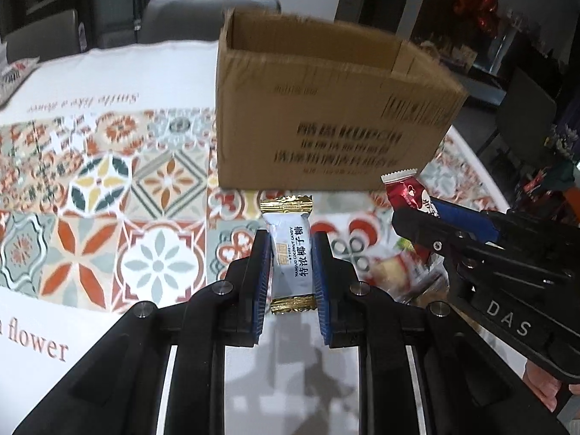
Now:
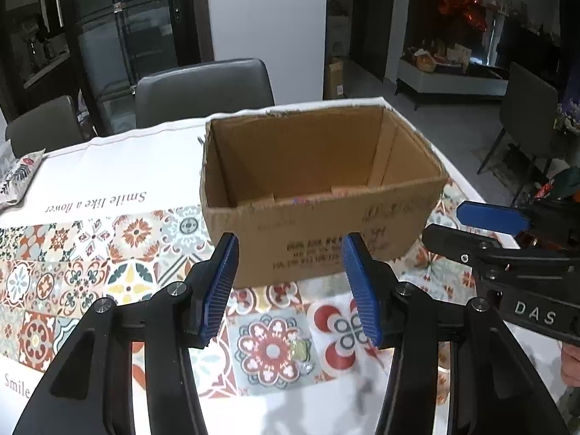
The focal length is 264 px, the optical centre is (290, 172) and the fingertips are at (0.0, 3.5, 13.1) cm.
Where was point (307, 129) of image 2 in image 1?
[326, 42]
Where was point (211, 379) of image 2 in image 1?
[177, 292]
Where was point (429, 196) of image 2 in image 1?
[447, 112]
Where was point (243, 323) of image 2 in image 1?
[225, 228]
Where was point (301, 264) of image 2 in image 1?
[305, 163]
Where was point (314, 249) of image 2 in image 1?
[325, 141]
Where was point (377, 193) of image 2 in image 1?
[402, 82]
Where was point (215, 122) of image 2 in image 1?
[237, 12]
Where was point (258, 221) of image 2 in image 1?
[279, 79]
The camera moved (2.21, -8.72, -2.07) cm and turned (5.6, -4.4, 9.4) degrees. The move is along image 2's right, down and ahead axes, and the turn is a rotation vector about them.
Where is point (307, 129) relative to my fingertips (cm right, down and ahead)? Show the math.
Match in image 1: (326, 42)
Lens distortion: too large to triangulate
Depth: about 33.1 cm
Right of the camera = (x - centre x) * depth / focal length = (307 - 290) * 33.1 / 264 = 2.1 cm
Down from the camera = (y - centre y) * depth / focal length = (129 - 172) * 33.1 / 264 = -5.4 cm
From the fingertips = (right, down, depth) - fingertips = (2.1, -5.4, 33.1) - (0.0, 3.5, 13.1) = (2.1, -8.9, 20.0) cm
Between the fingers? no
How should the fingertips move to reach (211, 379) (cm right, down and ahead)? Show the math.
Match in image 1: (177, 292)
Lens distortion: too large to triangulate
Depth: about 20.9 cm
Right of the camera: about -8.4 cm
Down from the camera: about 22.1 cm
From the fingertips = (right, down, depth) - fingertips = (-8.4, 22.1, 20.9) - (0.0, 3.5, 13.1) = (-8.4, 18.6, 7.8) cm
Between the fingers? no
